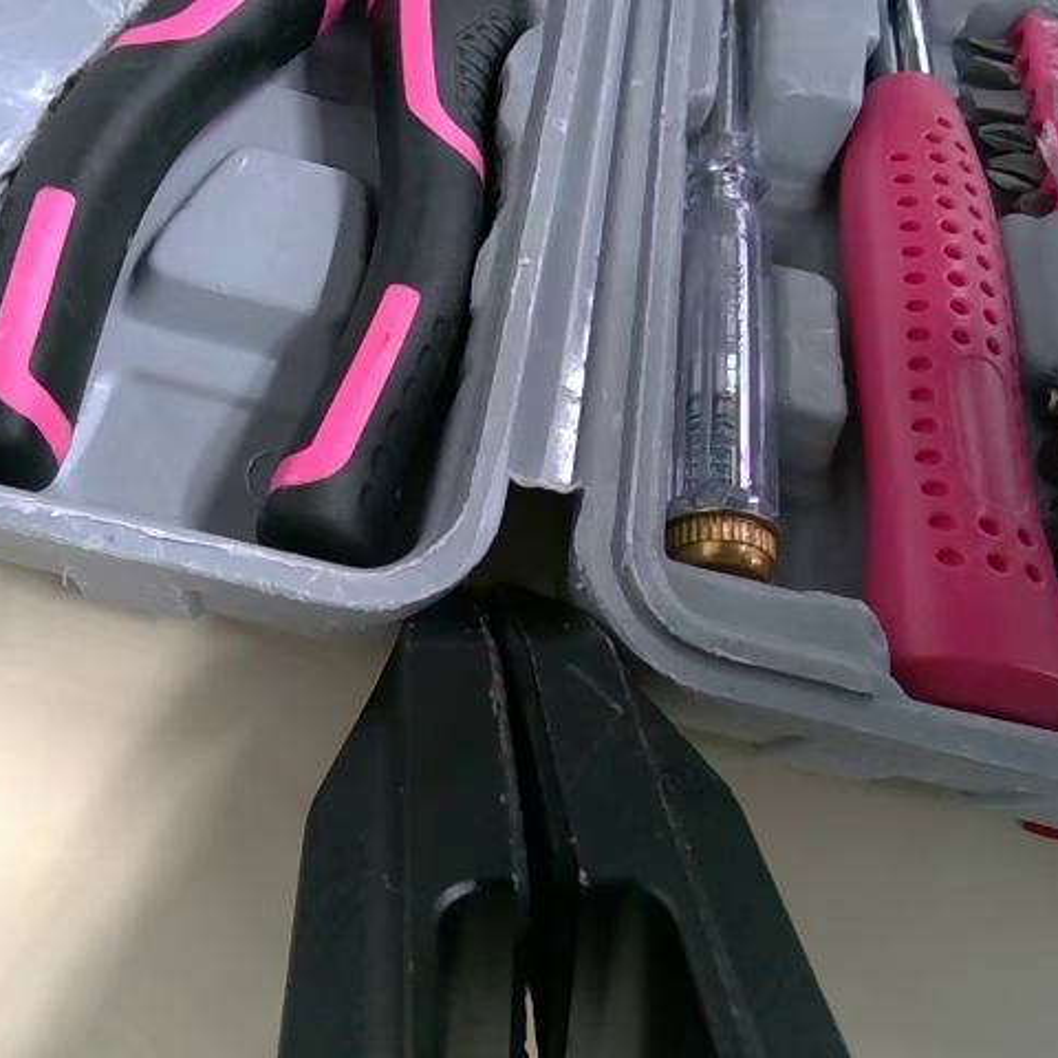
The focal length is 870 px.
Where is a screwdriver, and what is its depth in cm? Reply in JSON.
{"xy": [964, 596], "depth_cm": 8.5}
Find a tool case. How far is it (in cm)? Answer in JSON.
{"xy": [250, 252], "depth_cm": 10.1}
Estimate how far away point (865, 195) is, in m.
0.12
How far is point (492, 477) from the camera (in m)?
0.08
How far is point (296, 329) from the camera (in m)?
0.10
